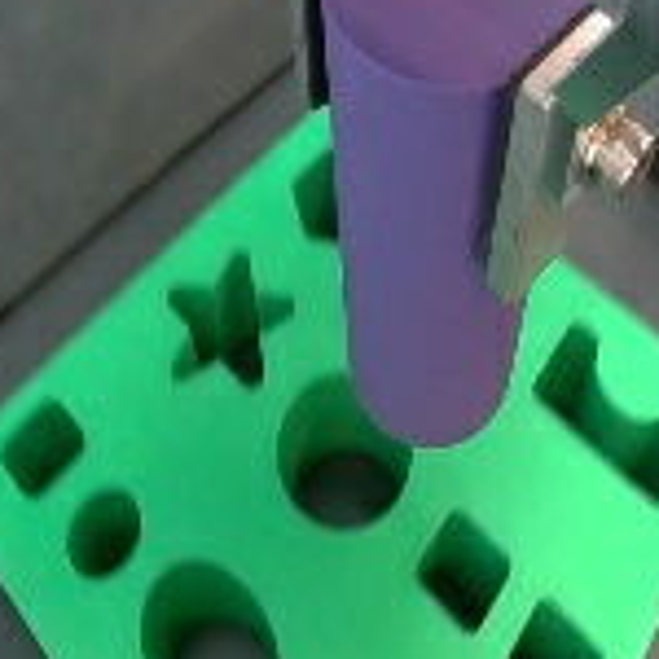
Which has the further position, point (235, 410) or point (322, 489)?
point (322, 489)

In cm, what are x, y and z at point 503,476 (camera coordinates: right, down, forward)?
(6.7, 4.2, 26.3)

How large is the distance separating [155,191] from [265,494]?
191 mm

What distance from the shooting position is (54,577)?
0.252 m

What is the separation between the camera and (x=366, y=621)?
0.241 m

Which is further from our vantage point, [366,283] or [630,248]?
[630,248]

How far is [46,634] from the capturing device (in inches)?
9.58

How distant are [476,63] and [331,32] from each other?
0.029 m

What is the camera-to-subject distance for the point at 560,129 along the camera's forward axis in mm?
108

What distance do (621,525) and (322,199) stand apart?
189 millimetres

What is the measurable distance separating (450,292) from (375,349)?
0.028 m

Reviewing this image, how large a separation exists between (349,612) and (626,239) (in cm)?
23.9

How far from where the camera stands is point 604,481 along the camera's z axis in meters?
0.260

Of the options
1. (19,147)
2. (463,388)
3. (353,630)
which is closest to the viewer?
(463,388)

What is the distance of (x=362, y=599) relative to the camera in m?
0.244

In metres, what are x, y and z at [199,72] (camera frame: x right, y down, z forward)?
(-0.077, -0.115, 0.412)

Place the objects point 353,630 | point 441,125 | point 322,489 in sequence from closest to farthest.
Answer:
point 441,125, point 353,630, point 322,489

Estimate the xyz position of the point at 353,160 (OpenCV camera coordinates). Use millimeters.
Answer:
(5, -25, 136)

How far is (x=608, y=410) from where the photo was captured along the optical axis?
27.9cm

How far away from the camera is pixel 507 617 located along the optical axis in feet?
0.784

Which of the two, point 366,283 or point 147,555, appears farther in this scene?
point 147,555

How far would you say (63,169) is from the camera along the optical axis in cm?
37.5

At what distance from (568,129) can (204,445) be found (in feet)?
0.645
